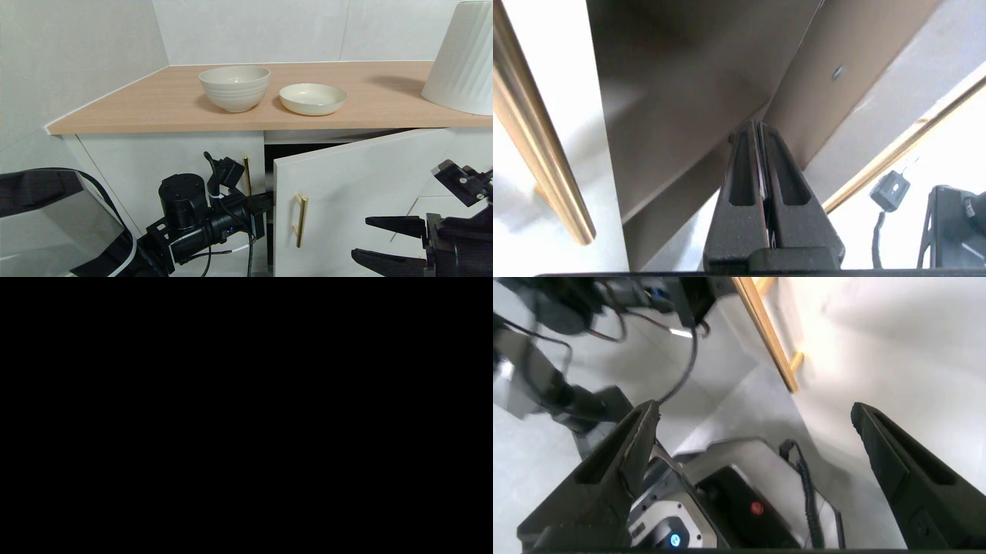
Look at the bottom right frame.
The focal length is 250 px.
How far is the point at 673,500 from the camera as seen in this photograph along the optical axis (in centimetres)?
50.4

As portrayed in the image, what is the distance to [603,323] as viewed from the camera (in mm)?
674

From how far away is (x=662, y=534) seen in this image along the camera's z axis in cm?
50.3
